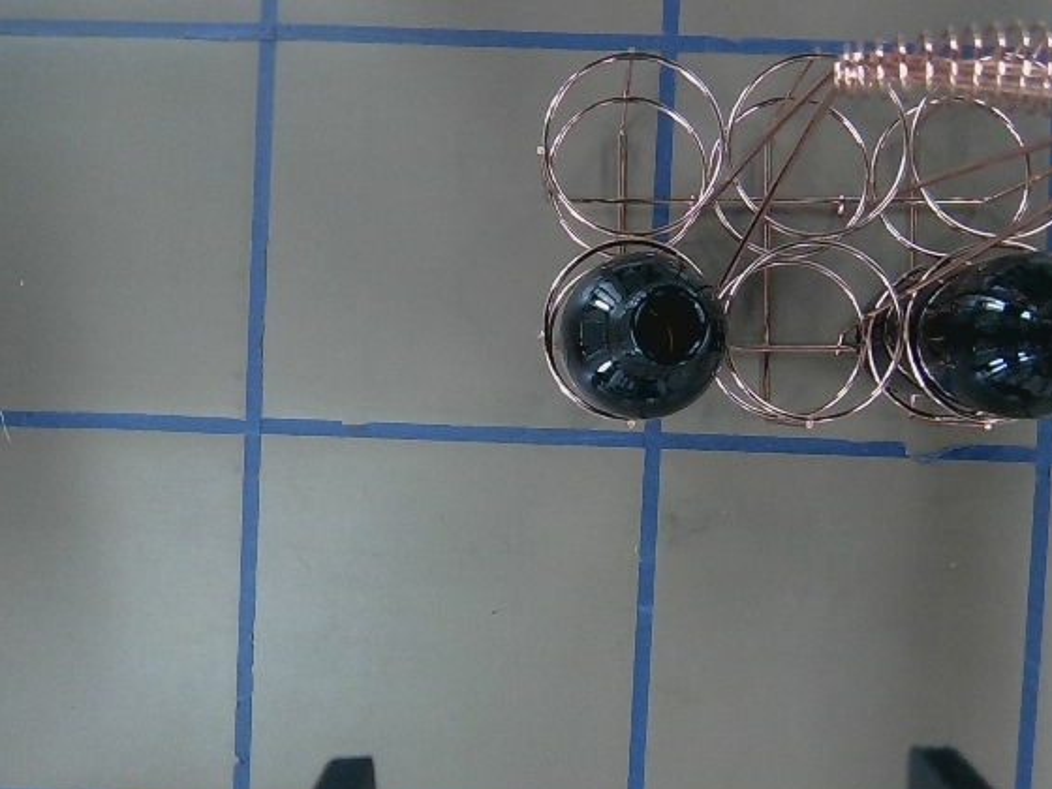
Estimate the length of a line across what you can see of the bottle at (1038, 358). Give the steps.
Physical span ≈ 6.8 cm
Edges: (1038, 252), (1038, 416)
Span in the image = 416 - 252 = 164 px
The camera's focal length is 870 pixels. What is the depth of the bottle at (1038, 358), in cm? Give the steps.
Depth = focal length * physical span / span in the image = 870 * 6.8 / 164 = 36.1 cm
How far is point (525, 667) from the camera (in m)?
0.53
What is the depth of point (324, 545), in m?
0.53
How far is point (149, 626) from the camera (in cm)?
53.4
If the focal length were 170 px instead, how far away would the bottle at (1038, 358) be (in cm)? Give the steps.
Depth = focal length * physical span / span in the image = 170 * 6.8 / 164 = 7.0 cm
